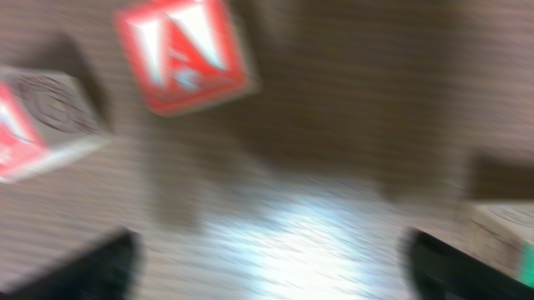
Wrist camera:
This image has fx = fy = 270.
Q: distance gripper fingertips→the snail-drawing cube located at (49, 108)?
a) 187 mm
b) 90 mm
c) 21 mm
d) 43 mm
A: b
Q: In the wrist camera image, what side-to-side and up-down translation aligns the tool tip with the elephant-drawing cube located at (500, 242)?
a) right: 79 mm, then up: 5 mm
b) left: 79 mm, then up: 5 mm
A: a
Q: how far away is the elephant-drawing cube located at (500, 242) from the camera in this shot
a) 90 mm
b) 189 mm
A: a
